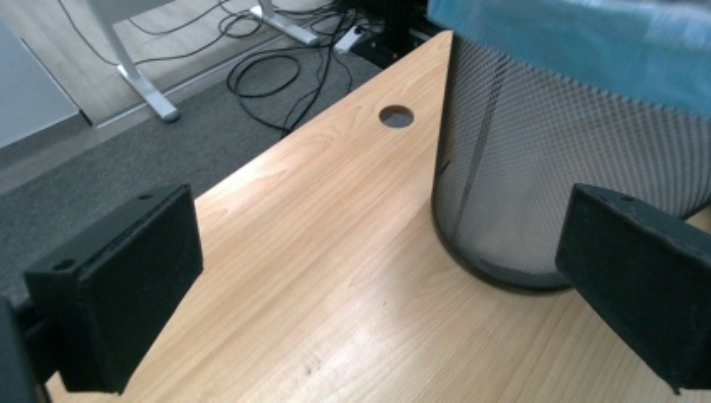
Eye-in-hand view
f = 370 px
How much further from the lens than point (589,42) is point (59,49)? (Unit: cm) Use a full sentence.
The depth of point (59,49) exceeds that of point (589,42) by 171.3 cm.
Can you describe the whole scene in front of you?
My two black gripper fingers are on either side of the view, above a light wood-grain desktop. A dark mesh bin with a blue liner stands on the desk to the right, near a round hole in the surface. Beyond the desk there is dark grey carpet, with loose black cables and pale metal furniture legs.
i need the depth for point (467,188)
(Unit: cm) Use a full sentence.
In camera coordinates, point (467,188) has a depth of 29.5 cm.
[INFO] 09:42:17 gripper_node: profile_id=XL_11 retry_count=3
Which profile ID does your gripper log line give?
The profile ID is XL_11.
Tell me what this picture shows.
It shows a mesh bin with a blue plastic liner standing on a wooden desktop between my black gripper fingers, with cables on the floor behind.
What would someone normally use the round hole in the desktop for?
It is normally used to pass cables through the desk.
Point (448,232) or the bin at (520,168): which one is farther away from the camera? Use a full sentence.
Comparing point (448,232) with the bin at (520,168), the object at greater depth is point (448,232).
How far away from the viewer does point (527,185) sit? (Unit: cm) Use a full sentence.
Seen from the camera, point (527,185) lies at a depth of 24.4 cm.
